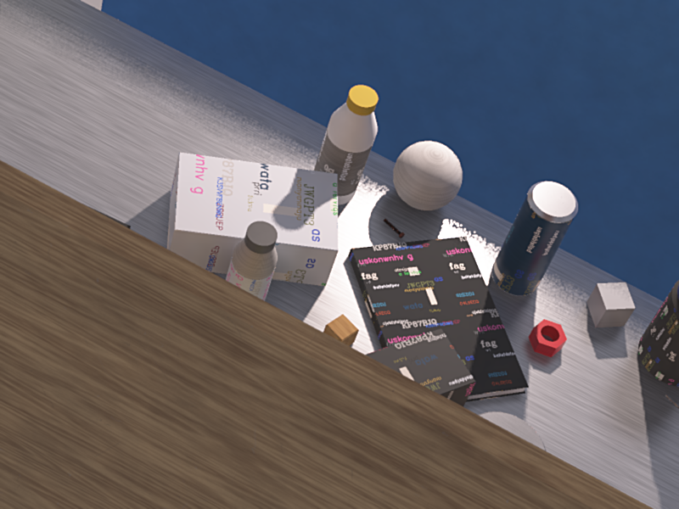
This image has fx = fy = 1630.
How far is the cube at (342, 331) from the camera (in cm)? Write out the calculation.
Physical span ~ 2.9 cm
Edge pixels: (332, 321), (352, 342)
Apparent span = sqrt((352 - 332)**2 + (342 - 321)**2) = 29 px
Depth = focal length * physical span / apparent span = 1630 * 2.9 / 29 = 163.0 cm
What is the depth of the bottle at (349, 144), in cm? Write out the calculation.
Physical span ~ 4.8 cm
Edge pixels: (325, 136), (369, 151)
Apparent span = sqrt((369 - 325)**2 + (151 - 136)**2) = 46 px
Depth = focal length * physical span / apparent span = 1630 * 4.8 / 46 = 170.1 cm
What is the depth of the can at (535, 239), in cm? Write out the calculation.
Physical span ~ 5.1 cm
Edge pixels: (511, 227), (556, 250)
Apparent span = sqrt((556 - 511)**2 + (250 - 227)**2) = 51 px
Depth = focal length * physical span / apparent span = 1630 * 5.1 / 51 = 163.0 cm
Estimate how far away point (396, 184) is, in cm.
174.0
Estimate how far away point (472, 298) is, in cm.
169.5
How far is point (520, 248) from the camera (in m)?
1.669
